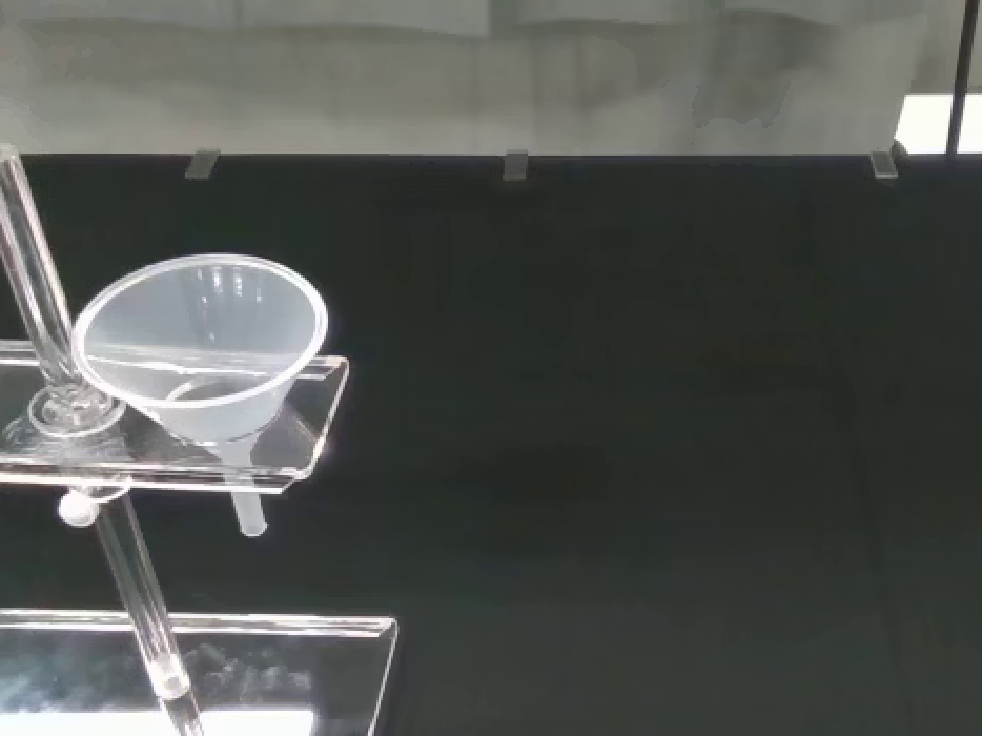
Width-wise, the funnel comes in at 80 mm.
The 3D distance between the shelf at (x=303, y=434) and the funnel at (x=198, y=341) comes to 60 mm.
